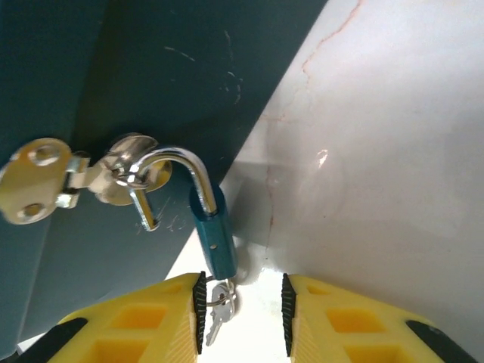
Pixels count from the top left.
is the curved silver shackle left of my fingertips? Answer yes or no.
Yes.
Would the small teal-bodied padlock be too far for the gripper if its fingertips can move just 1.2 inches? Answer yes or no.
No.
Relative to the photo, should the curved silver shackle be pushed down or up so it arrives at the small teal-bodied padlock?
Down.
